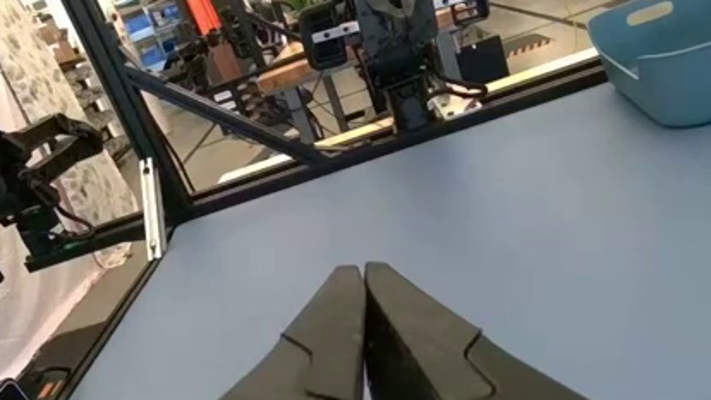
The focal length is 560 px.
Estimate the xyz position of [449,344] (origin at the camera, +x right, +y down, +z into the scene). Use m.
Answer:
(0.012, 0.018, 0.072)

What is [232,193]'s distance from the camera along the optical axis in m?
0.785

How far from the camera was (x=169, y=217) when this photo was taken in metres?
0.786

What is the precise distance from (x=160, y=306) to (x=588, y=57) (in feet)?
2.055

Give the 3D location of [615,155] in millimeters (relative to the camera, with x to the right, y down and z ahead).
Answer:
(238, -41, 536)

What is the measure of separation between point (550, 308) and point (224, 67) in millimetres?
2630

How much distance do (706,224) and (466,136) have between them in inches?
13.08

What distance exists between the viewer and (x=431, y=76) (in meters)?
0.747

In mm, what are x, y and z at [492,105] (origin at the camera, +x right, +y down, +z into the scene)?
(171, -120, 727)

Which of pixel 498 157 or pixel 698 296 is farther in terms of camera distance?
pixel 498 157

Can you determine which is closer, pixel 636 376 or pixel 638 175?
pixel 636 376

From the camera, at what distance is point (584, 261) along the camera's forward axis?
16.23 inches

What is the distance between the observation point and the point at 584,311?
1.196 feet

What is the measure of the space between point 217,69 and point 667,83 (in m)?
2.515

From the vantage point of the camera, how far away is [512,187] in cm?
54.8

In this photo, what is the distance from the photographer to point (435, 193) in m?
0.594

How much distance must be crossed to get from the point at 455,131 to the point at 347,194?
0.563ft

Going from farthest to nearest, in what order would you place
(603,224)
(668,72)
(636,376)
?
(668,72)
(603,224)
(636,376)

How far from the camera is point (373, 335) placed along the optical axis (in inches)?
3.52

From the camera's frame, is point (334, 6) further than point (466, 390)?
Yes

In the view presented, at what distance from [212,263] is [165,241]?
151 mm

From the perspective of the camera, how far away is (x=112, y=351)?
1.711ft

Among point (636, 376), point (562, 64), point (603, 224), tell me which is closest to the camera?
point (636, 376)
